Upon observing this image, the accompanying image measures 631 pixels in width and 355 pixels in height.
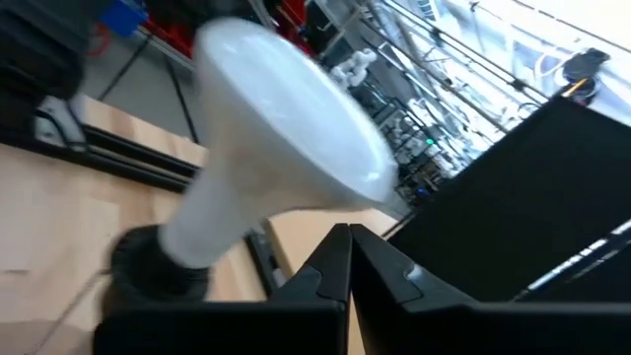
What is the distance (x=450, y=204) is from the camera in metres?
1.271

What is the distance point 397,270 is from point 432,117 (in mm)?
5462

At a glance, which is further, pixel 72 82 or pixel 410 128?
pixel 410 128

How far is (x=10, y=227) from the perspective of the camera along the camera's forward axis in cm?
31.2

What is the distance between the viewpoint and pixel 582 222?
100.6 cm

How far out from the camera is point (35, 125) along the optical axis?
38.7cm

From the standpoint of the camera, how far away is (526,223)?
1.092m

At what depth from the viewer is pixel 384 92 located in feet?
17.193

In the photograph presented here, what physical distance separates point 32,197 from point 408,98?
5.309m

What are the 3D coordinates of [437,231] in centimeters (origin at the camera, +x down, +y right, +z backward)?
(20.7, 47.5, -126.9)

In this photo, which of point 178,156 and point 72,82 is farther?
point 178,156

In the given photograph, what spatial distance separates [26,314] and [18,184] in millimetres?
152

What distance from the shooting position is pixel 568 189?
105.0 cm

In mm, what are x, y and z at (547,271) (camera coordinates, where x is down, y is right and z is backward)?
(299, 742, -1023)

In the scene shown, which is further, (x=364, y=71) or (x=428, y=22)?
(x=428, y=22)

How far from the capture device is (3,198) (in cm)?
32.6

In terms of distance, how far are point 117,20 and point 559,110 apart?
2415 mm
